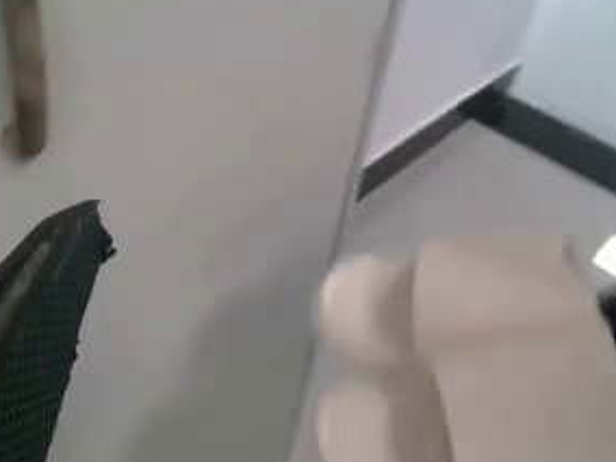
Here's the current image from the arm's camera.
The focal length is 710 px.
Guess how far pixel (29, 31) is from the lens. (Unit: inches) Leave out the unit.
9.1
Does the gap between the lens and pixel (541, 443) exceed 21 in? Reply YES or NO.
NO.
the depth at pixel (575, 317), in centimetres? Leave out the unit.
30.3
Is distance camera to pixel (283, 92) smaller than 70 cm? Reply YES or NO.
YES.
